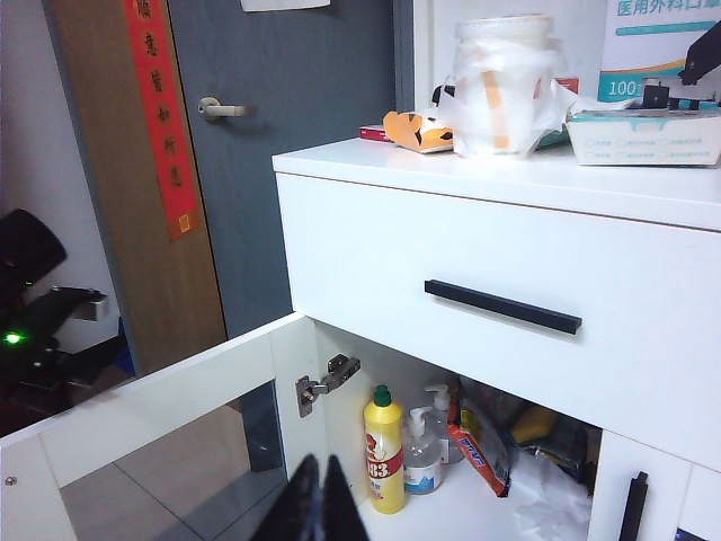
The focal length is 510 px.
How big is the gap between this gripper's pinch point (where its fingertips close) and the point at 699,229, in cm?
35.2

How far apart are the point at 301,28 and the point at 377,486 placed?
0.95 meters

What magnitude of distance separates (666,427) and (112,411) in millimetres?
512

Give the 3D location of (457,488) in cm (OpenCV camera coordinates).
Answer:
(16.1, 38.9, 91.0)

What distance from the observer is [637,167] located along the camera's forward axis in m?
0.44

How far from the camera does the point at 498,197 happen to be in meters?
0.44

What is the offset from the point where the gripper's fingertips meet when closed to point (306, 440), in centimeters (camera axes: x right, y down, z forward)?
(-7.8, 21.1, 64.8)

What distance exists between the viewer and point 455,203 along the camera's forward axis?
46.6 centimetres

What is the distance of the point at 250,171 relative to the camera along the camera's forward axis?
1.26 meters

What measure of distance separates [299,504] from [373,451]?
78.7cm

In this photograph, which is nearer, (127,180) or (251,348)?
(251,348)

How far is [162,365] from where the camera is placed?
2.01 meters

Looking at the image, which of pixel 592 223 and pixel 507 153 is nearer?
pixel 592 223

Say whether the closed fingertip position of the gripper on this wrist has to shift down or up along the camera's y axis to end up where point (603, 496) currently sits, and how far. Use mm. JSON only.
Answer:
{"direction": "down", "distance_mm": 170}

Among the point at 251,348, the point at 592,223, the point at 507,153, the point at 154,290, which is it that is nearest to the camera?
the point at 592,223

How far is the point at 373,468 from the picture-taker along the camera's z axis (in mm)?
840

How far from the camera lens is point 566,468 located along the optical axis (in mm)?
903

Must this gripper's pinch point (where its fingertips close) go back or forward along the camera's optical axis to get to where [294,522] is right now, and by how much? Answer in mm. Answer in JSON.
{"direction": "back", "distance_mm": 19}

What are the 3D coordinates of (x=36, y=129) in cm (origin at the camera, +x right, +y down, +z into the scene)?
(-117.4, -49.7, 182.7)

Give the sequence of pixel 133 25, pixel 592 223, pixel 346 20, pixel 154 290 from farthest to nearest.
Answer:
pixel 154 290 > pixel 133 25 > pixel 346 20 > pixel 592 223

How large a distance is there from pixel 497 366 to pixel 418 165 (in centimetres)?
21.3

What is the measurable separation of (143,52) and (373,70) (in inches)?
36.63

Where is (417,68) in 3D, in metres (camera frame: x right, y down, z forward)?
(0.118, -0.471, 1.206)

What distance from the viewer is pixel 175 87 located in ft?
6.01

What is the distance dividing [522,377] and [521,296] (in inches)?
3.21

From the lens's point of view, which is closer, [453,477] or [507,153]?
[507,153]

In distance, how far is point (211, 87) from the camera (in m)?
1.21
